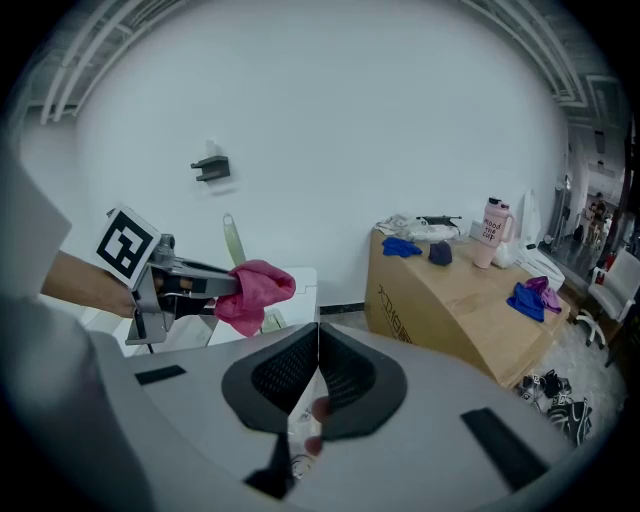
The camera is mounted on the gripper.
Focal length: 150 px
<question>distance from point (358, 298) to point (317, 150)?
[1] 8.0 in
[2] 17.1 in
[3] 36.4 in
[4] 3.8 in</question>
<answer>[3]</answer>
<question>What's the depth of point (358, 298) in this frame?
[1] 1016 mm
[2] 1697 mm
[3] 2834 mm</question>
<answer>[1]</answer>
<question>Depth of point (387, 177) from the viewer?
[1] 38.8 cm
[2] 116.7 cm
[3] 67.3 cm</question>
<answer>[3]</answer>
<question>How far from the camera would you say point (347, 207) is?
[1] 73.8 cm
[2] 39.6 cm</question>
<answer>[1]</answer>
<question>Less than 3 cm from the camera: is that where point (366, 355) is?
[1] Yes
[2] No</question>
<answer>[2]</answer>
